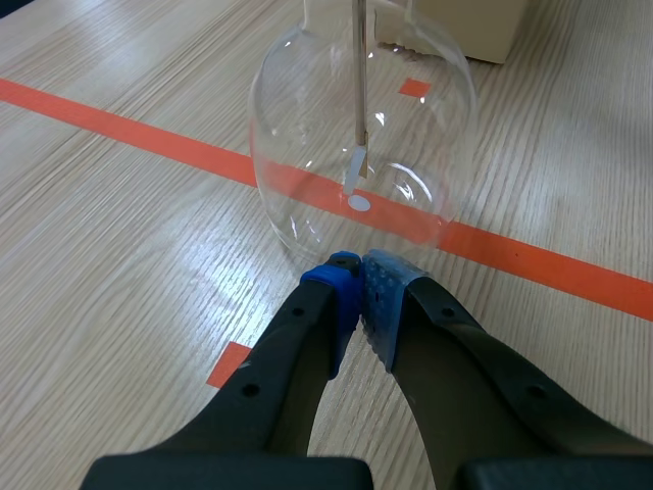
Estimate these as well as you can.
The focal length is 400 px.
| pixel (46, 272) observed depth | 8.0 in |
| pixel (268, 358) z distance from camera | 3.5 in |
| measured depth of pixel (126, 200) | 8.9 in |
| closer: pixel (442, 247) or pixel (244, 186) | Pixel (442, 247) |
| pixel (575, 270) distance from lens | 7.3 in |
